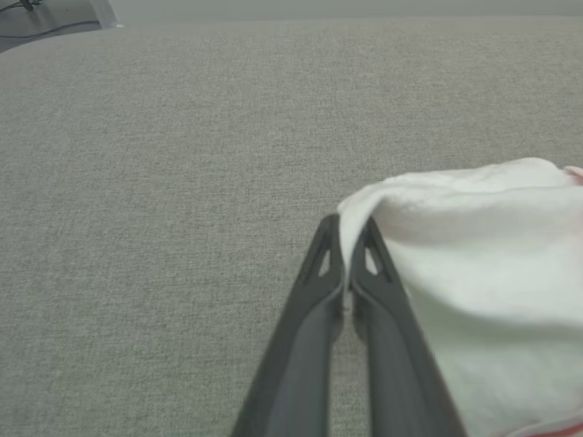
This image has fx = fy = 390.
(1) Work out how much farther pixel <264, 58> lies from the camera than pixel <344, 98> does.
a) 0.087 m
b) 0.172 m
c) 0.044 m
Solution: c) 0.044 m
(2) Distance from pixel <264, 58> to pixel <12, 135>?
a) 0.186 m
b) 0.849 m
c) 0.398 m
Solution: a) 0.186 m
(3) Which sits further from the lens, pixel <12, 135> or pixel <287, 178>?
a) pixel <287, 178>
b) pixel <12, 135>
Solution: b) pixel <12, 135>
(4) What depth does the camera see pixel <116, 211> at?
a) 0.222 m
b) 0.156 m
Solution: a) 0.222 m
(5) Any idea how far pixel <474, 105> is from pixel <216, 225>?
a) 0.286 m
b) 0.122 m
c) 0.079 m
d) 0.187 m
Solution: d) 0.187 m
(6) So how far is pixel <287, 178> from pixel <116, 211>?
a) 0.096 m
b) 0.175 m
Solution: a) 0.096 m
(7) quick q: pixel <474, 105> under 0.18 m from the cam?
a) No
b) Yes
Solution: a) No
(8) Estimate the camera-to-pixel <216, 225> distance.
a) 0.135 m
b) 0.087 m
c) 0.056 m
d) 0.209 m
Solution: d) 0.209 m
